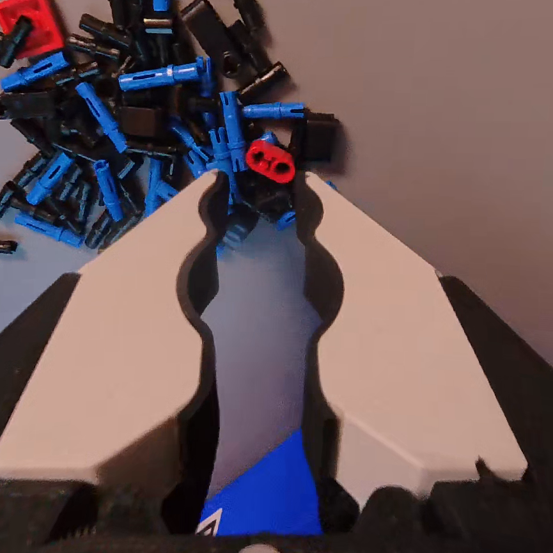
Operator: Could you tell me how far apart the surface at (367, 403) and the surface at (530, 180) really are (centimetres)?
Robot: 12.0 centimetres.
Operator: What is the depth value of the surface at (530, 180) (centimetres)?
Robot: 16.1 centimetres.
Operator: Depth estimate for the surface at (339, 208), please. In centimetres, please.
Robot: 11.4 centimetres.
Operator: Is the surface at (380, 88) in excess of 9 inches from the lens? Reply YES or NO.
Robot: NO.
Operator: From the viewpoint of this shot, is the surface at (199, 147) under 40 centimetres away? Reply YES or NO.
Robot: YES.
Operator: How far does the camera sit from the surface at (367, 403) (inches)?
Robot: 2.9 inches.
